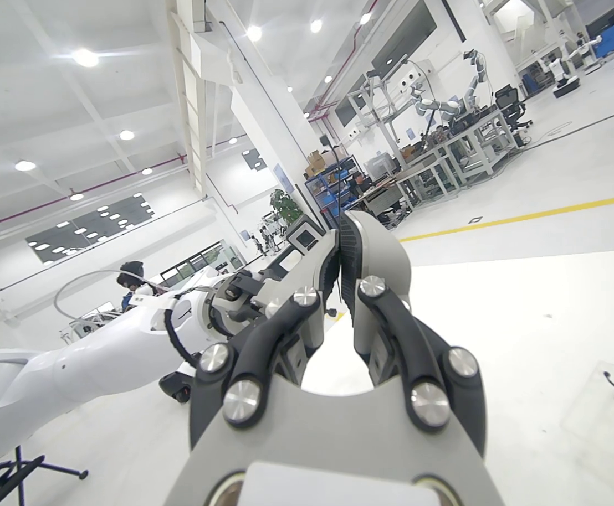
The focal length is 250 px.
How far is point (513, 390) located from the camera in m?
0.315

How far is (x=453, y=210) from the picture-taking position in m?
2.971

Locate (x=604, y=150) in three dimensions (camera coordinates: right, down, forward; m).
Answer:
(2.865, -0.985, 1.930)

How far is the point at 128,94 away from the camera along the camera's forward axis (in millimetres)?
5050

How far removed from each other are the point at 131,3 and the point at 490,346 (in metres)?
5.958

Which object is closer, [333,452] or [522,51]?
[333,452]

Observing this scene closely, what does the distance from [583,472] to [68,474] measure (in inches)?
164.87

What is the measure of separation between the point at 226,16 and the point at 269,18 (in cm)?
110.4

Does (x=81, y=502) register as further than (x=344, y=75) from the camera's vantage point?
No

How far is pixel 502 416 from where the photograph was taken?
0.300 meters

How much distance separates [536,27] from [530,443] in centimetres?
834.7

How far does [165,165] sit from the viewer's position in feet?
23.593

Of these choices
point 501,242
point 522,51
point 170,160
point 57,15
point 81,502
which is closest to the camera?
point 501,242

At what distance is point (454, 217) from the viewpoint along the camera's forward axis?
275.2cm

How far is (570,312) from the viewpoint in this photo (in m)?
0.342

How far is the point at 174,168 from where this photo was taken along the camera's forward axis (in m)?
7.264

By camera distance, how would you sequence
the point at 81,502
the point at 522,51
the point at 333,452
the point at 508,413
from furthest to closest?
the point at 522,51
the point at 81,502
the point at 508,413
the point at 333,452

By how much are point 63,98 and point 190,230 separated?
3403 mm

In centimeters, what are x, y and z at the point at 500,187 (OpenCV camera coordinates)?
(235.7, -79.2, 263.6)

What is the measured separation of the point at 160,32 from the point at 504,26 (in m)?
7.296

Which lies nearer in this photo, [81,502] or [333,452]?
[333,452]

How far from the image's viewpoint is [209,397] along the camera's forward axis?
7.1 centimetres

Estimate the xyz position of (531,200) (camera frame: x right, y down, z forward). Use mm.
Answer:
(2097, -487, 2000)
